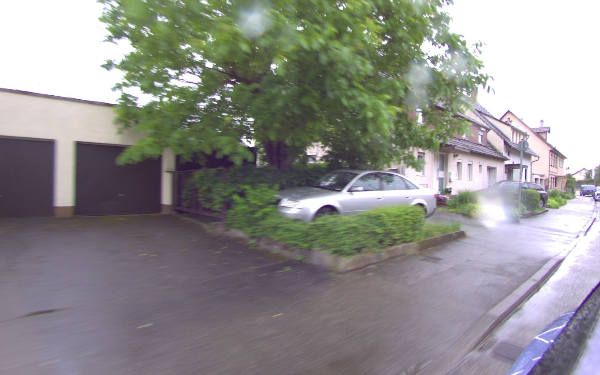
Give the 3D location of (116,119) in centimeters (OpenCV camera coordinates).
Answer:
(-536, -184, 926)

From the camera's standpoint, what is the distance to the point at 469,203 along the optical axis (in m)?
11.6

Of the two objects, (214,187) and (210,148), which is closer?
(210,148)

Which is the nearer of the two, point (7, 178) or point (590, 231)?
point (7, 178)

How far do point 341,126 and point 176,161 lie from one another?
21.5 ft

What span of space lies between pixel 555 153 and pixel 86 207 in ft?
158

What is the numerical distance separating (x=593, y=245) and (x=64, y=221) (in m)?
13.8

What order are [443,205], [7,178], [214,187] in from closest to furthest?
[214,187] → [7,178] → [443,205]

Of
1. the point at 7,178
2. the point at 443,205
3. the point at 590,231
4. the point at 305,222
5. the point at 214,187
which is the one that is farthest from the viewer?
the point at 443,205

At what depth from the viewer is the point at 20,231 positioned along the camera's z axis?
697 centimetres

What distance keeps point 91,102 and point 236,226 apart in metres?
6.18

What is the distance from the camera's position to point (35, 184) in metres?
8.71

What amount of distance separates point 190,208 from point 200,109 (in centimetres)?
326

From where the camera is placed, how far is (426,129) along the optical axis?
28.1 feet

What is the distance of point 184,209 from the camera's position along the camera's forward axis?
31.0ft

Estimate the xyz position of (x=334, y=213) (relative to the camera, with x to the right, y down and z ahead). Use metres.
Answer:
(0.69, 0.52, 5.65)

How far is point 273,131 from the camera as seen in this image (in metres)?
6.34

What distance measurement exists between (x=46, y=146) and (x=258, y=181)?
6380mm

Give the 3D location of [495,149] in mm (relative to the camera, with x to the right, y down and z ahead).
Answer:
(14001, -2309, 21725)

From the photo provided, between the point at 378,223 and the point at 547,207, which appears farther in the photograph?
the point at 547,207

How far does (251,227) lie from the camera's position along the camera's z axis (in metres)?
6.51

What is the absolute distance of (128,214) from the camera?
999cm

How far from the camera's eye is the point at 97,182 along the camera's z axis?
9592 mm
